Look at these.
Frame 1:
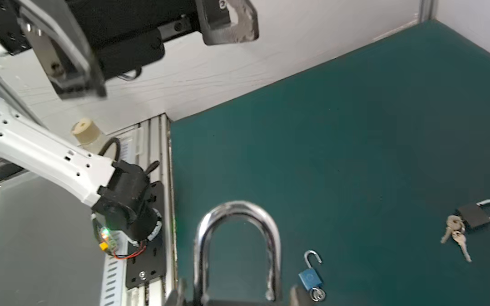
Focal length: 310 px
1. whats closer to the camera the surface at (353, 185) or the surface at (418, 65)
surface at (353, 185)
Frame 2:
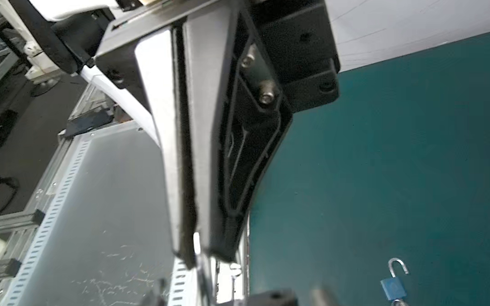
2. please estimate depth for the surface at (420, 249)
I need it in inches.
17.7
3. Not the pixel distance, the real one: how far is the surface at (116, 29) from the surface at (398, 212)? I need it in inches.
18.9
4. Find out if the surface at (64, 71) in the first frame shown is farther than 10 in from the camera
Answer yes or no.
no
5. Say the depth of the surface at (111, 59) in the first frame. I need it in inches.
7.4
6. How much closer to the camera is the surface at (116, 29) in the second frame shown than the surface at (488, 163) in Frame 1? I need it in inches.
14.1
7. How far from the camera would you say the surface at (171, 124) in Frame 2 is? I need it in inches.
4.1
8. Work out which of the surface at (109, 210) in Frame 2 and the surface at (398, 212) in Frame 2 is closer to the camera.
surface at (398, 212) in Frame 2
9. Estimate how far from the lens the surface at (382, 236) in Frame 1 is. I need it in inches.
18.6
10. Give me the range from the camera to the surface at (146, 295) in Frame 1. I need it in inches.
20.4
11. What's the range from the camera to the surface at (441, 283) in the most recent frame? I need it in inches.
16.5
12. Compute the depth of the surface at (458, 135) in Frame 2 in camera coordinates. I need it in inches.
21.1
